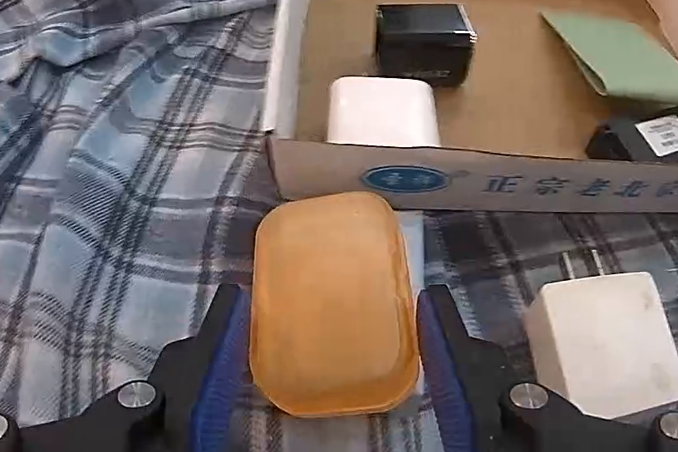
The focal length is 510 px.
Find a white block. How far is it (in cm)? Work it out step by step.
Position in the image: (381, 109)
Edge pixels: (328, 109), (436, 114)
Size in pixels = √((436 − 328)² + (114 − 109)²) = 108 px
Actual size ≈ 4.1 cm
Depth = focal length × actual size ÷ size in pixels = 510 × 4.1 ÷ 108 = 19.4 cm
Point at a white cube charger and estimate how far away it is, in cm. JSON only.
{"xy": [604, 344], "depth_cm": 13.5}
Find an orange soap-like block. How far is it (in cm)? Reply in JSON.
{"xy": [331, 302], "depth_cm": 11.8}
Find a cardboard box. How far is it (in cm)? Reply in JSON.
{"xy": [537, 180], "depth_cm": 17.2}
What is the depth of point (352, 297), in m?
0.117
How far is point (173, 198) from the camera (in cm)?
19.6
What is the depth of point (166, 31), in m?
0.254
